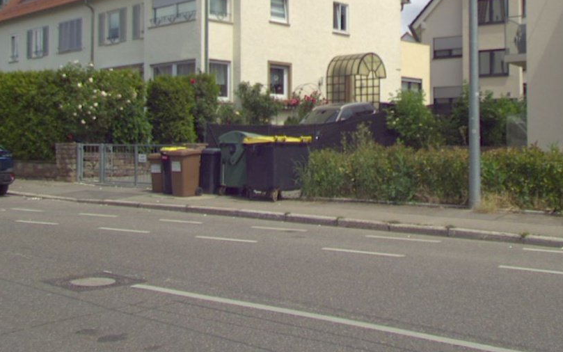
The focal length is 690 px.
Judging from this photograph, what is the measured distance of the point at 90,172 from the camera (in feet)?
66.3

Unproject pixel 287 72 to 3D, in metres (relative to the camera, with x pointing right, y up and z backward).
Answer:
(0.22, 4.05, -27.60)

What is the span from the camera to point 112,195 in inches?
667

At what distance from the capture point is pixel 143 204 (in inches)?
591

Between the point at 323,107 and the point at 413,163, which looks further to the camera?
the point at 323,107

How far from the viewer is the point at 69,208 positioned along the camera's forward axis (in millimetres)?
14950

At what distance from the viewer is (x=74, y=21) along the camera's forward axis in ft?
111

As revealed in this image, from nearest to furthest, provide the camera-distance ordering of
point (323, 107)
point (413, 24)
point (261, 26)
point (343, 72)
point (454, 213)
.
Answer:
point (454, 213), point (323, 107), point (261, 26), point (343, 72), point (413, 24)

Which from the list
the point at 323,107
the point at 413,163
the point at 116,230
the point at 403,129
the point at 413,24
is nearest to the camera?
the point at 116,230

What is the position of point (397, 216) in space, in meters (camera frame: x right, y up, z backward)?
(1.98, -0.66, -12.02)

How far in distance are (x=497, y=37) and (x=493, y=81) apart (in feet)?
7.36

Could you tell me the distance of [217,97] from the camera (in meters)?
24.3

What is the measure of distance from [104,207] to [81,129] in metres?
5.56

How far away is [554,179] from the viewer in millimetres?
11901

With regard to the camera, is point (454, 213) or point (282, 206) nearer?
point (454, 213)

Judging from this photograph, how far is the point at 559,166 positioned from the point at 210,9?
16.2 m

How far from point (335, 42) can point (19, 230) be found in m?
20.7

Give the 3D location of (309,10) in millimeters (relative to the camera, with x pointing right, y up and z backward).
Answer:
(1145, 6691, -28321)

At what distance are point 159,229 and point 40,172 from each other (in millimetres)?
10929

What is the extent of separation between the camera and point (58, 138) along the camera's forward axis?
20369 millimetres

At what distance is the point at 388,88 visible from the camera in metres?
32.4

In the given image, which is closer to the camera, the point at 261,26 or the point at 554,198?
the point at 554,198

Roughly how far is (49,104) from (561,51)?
46.1ft
